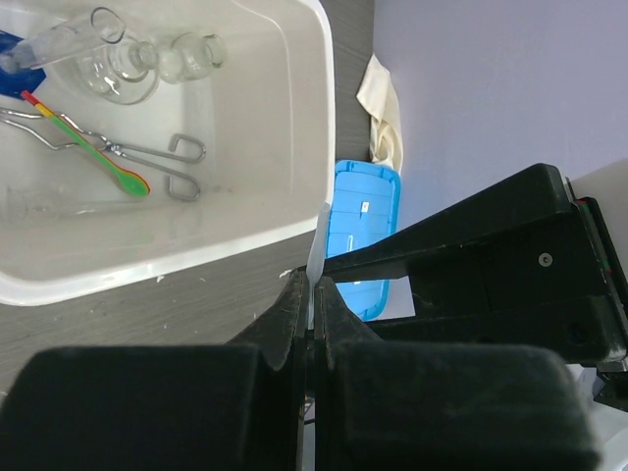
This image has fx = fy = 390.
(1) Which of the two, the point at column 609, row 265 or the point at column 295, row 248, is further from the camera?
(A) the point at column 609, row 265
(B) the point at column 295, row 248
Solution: (B)
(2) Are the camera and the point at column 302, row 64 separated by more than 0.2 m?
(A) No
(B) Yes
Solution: (B)
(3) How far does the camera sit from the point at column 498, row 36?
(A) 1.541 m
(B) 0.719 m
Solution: (B)
